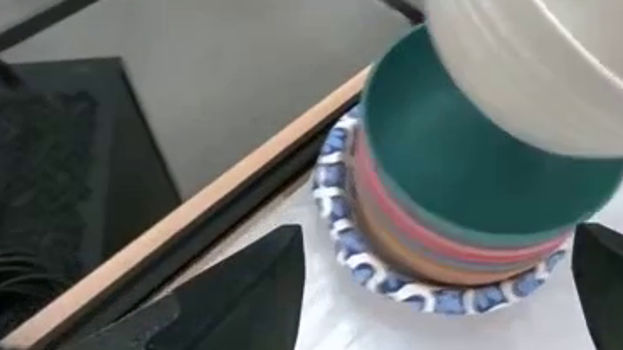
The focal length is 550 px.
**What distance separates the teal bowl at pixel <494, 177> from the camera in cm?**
It's roughly 28.4 cm from the lens.

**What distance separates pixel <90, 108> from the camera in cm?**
It's roughly 83.4 cm from the lens.

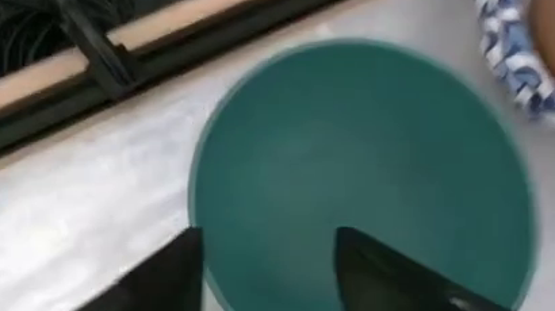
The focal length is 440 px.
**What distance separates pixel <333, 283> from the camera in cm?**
It's roughly 24.2 cm from the lens.

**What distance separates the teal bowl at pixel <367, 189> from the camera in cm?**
It's roughly 24.3 cm from the lens.

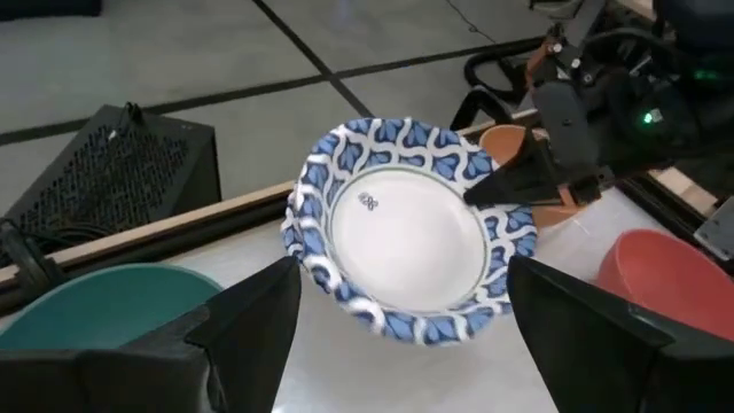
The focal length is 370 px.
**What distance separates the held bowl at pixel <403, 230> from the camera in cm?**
It's roughly 31.0 cm from the lens.

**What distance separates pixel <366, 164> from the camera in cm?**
It's roughly 32.0 cm from the lens.

